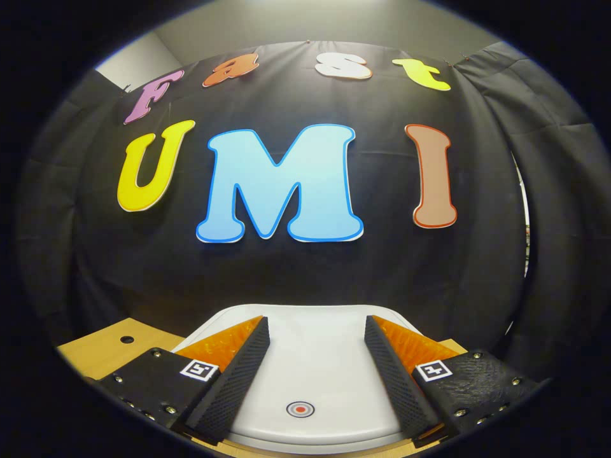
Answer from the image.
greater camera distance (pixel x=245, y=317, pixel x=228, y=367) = pixel x=245, y=317
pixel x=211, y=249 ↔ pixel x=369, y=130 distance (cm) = 47
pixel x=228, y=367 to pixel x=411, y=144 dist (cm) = 53
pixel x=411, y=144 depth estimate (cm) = 40
